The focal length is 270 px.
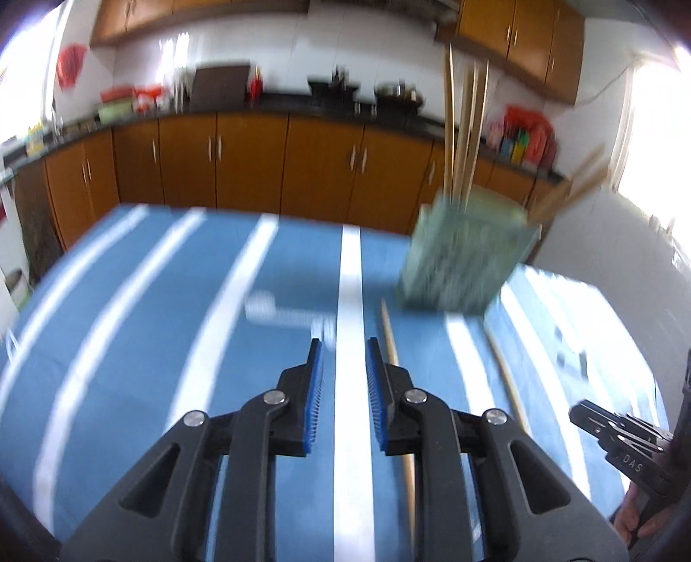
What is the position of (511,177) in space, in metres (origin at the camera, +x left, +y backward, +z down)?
(-1.039, -1.327, -0.657)

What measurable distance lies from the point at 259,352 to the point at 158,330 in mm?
110

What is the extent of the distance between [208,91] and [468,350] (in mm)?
2020

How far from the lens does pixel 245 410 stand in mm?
67

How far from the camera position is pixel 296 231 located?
1.311ft

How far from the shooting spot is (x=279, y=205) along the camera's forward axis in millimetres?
1403

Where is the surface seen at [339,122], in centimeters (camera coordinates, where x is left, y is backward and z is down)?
(2.5, -113.9, -78.8)

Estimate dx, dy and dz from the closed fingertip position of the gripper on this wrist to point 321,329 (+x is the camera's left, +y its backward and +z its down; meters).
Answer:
(0.023, -0.132, 0.012)

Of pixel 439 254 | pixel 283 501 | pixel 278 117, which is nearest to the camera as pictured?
pixel 283 501

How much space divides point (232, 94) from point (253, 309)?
1.803 meters

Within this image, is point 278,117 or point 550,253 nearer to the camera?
point 278,117

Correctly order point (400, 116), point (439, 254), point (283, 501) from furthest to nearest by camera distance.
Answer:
point (400, 116)
point (439, 254)
point (283, 501)

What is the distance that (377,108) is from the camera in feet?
4.351

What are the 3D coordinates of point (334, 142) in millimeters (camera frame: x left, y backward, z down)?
(54, -1203, -702)

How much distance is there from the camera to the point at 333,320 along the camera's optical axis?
0.275m

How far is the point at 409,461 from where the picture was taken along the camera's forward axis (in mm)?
169

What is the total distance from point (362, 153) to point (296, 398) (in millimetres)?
1367

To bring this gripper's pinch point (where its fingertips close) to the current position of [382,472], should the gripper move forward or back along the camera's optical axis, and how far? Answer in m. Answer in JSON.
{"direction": "forward", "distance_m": 0.029}

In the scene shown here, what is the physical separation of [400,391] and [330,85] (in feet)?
4.918

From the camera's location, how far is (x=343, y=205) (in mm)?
1432

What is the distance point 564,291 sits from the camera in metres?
0.450

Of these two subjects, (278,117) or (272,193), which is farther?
(272,193)

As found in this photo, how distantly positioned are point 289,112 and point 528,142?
1.657m

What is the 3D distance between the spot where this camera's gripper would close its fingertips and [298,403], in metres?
0.056

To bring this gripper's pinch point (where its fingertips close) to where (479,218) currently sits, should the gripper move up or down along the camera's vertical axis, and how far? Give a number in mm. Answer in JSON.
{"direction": "up", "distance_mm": 96}

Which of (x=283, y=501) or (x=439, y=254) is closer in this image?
(x=283, y=501)

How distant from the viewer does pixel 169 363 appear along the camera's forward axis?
191 mm
